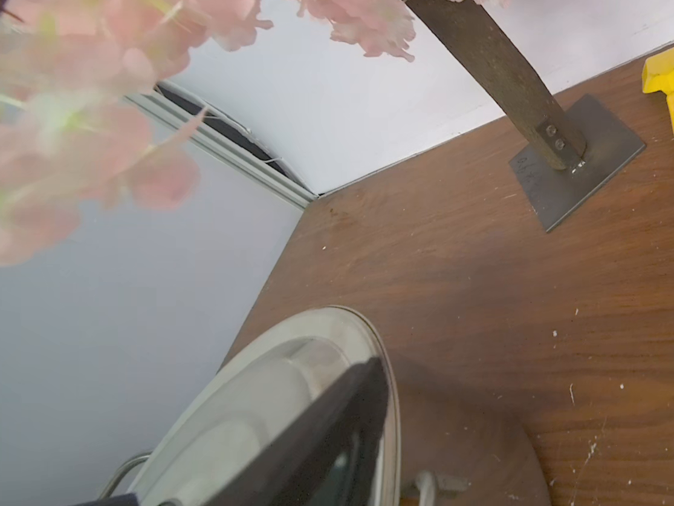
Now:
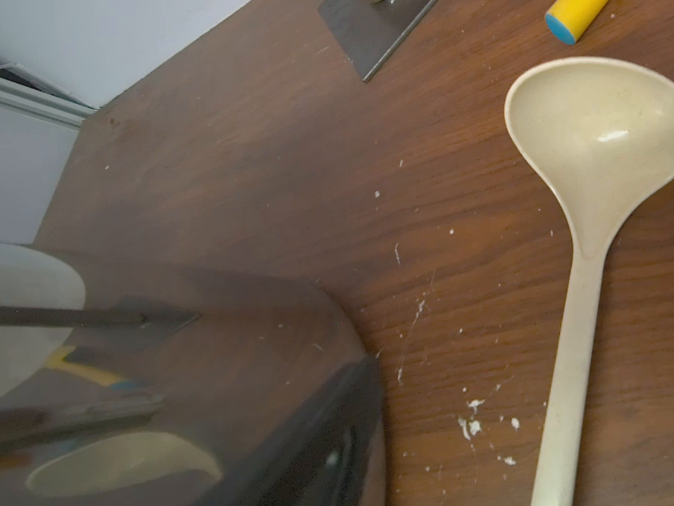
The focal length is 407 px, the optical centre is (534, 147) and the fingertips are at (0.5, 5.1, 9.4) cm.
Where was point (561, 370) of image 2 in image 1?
out of view
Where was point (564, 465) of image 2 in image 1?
out of view
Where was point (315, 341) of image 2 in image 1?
[494, 452]
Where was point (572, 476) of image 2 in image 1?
out of view
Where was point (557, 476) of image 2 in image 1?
out of view
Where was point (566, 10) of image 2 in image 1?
out of view
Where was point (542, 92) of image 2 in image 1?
out of view
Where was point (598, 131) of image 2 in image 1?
out of view
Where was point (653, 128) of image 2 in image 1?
out of view
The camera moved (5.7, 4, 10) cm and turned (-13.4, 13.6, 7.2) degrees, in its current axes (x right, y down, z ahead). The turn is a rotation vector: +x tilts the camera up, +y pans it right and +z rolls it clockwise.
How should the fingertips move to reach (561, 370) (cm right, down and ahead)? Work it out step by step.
Match in image 1: out of view, so can't triangulate
Estimated depth: about 19.0 cm
Right of the camera: about 1.3 cm
Down from the camera: about 9.7 cm
Offset = (right, down, depth) - fingertips = (1.3, 9.7, 19.0) - (0.5, 5.1, 9.4) = (0.8, 4.6, 9.6) cm
Between the fingers? no
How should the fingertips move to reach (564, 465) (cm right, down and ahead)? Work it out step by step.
Match in image 1: out of view, so can't triangulate
Estimated depth: about 17.5 cm
Right of the camera: about 1.3 cm
Down from the camera: about 12.7 cm
Offset = (right, down, depth) - fingertips = (1.3, 12.7, 17.5) - (0.5, 5.1, 9.4) = (0.8, 7.6, 8.1) cm
Between the fingers? no
